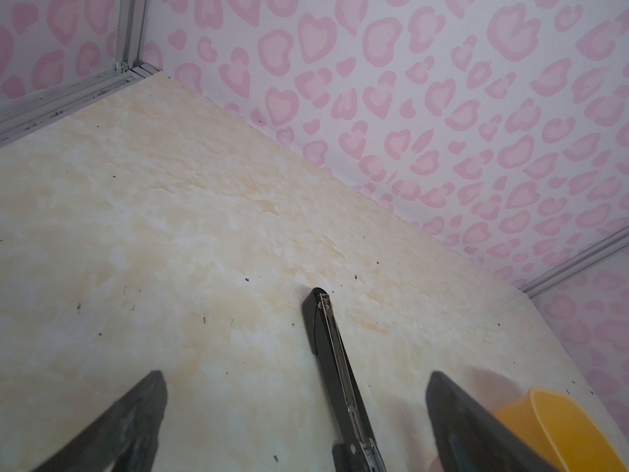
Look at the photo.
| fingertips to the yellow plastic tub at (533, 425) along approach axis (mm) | 118 |
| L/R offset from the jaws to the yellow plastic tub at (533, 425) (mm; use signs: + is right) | 283 |
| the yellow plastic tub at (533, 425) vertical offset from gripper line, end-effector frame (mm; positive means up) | -235 |
